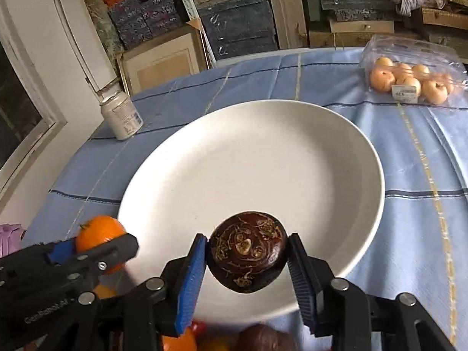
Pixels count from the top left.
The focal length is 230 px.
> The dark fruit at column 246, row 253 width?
0.038 meters
